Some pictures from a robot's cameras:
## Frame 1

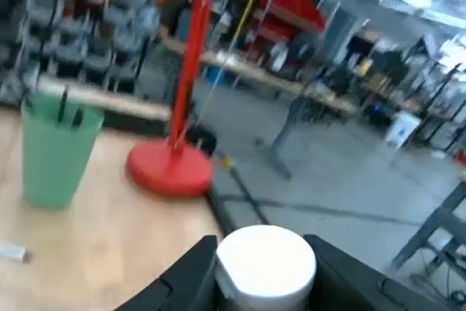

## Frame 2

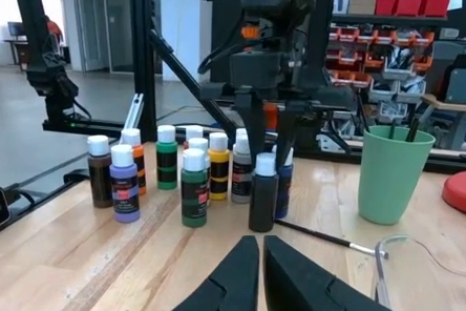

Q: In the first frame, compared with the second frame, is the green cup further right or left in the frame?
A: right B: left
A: B: left
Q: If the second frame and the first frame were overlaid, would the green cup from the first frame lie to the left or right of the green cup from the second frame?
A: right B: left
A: B: left
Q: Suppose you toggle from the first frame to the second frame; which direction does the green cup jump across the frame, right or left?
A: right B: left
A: A: right
